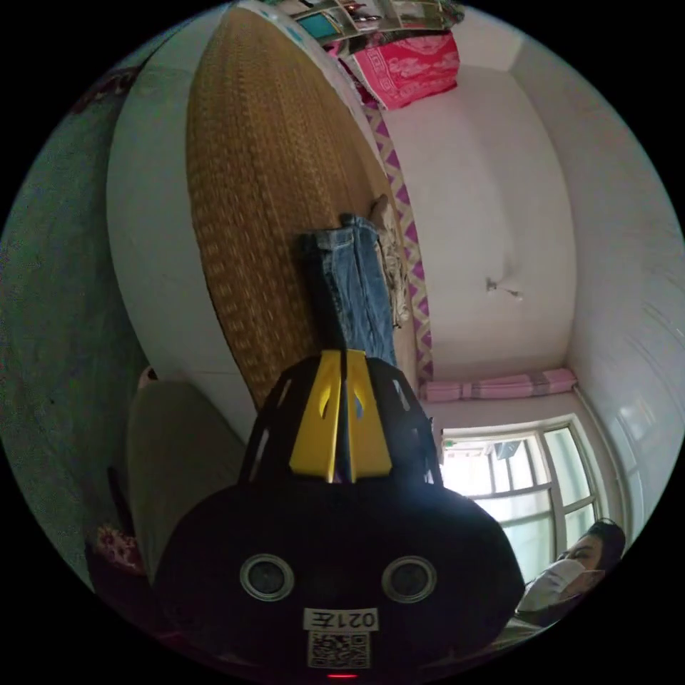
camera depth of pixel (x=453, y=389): 223 cm
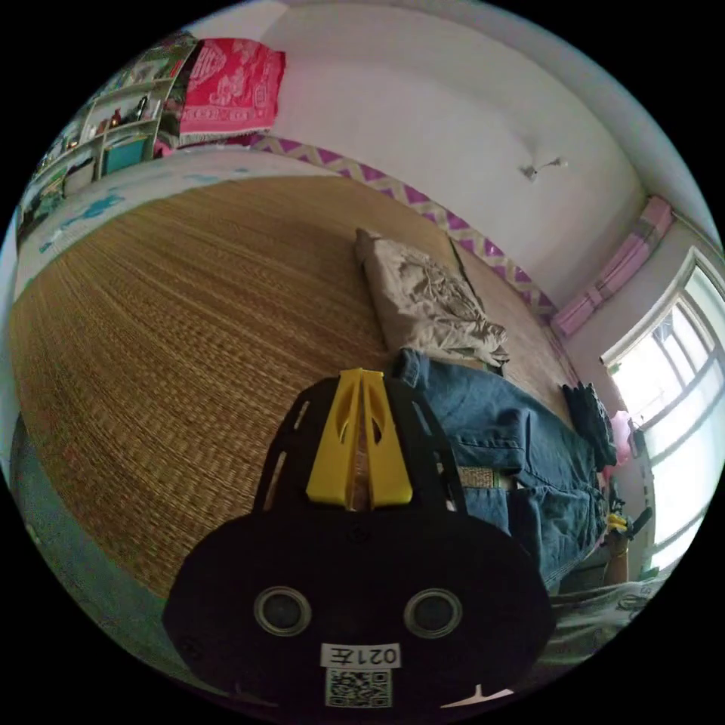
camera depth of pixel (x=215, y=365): 20 cm
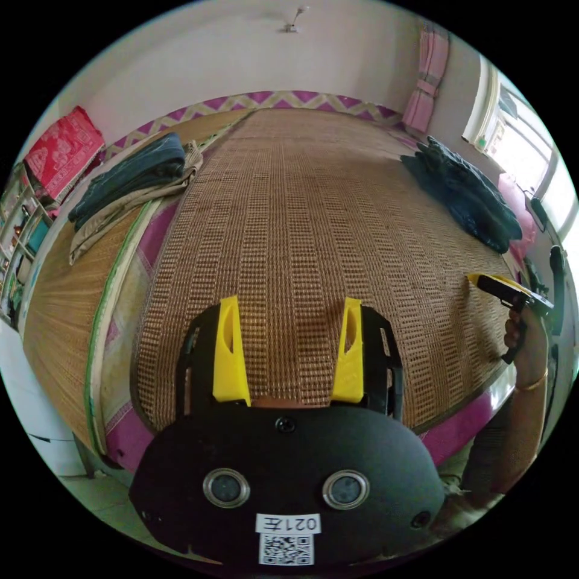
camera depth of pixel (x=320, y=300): 16 cm
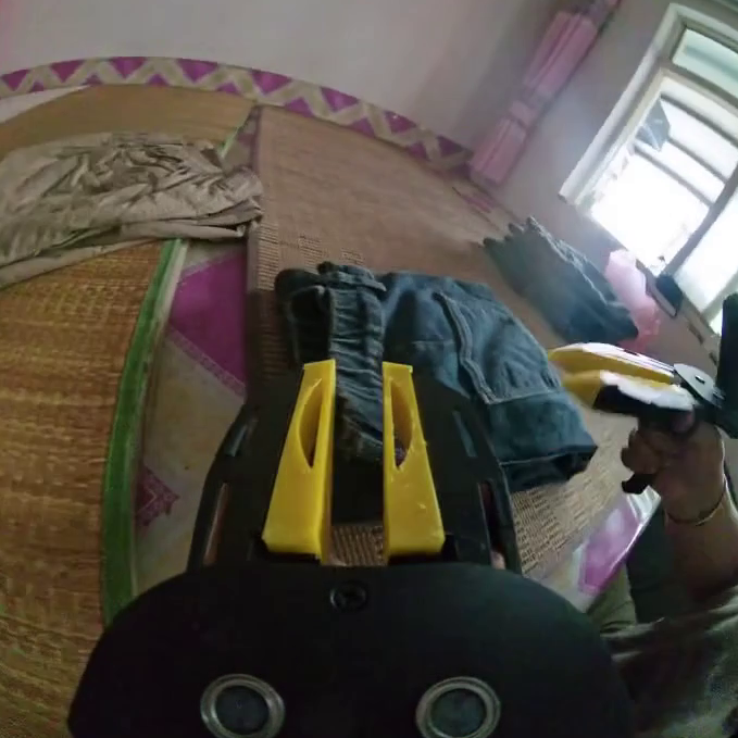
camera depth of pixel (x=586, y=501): 35 cm
